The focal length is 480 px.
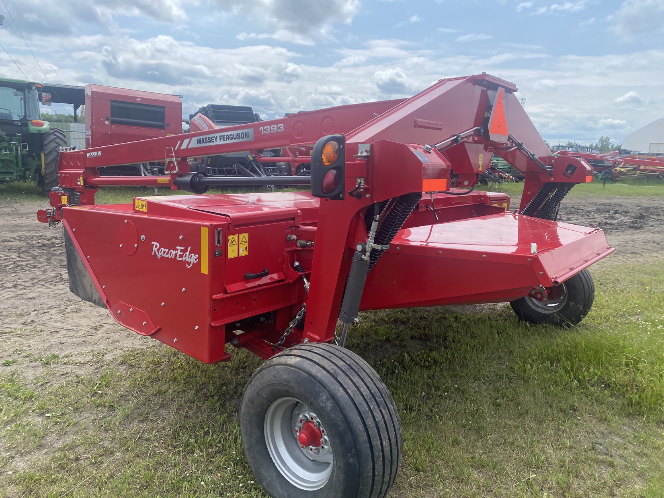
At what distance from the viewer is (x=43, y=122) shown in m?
10.5

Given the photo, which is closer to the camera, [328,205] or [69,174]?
[328,205]

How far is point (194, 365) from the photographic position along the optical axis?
3.33 metres

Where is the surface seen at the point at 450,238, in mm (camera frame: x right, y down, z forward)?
(648, -55, 2603)

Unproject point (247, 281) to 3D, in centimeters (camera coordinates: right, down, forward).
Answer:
(-44, 17, 249)

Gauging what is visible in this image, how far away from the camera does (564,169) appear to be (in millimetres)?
3456

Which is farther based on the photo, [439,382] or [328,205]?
[439,382]

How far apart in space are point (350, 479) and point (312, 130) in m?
1.96

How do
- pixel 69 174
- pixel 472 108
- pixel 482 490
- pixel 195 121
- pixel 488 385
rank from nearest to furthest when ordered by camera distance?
pixel 482 490 < pixel 472 108 < pixel 488 385 < pixel 69 174 < pixel 195 121

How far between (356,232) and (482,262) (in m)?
0.64

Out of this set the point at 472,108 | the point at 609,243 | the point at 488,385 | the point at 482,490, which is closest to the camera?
the point at 482,490

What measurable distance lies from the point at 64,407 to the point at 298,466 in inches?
62.3

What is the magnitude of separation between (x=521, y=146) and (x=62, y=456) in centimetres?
319

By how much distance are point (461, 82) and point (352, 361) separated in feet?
5.09

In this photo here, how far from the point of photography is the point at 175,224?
2436mm

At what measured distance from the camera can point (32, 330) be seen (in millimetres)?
3868

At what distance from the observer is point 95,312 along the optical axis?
4360 millimetres

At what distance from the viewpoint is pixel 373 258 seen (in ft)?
7.14

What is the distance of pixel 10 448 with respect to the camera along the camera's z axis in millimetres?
2452

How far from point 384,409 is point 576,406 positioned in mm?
1549

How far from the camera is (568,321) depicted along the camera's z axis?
3.83 meters

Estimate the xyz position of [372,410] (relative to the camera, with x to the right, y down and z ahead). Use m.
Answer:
(0.16, 0.62, 1.84)

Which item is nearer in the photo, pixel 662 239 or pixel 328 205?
pixel 328 205
